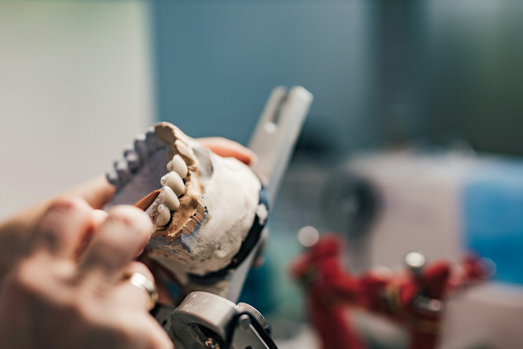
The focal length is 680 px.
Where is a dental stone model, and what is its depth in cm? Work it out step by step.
Pixel: (191, 203)
Edges: (135, 137), (239, 261)
Apparent span = sqrt((239 - 135)^2 + (261 - 137)^2) = 162 px
True span ≈ 6.8 cm
Distance from the camera = focal length * true span / apparent span = 680 * 6.8 / 162 = 28.5 cm
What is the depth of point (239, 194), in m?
0.291
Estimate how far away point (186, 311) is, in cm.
24.5
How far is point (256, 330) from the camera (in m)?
0.255
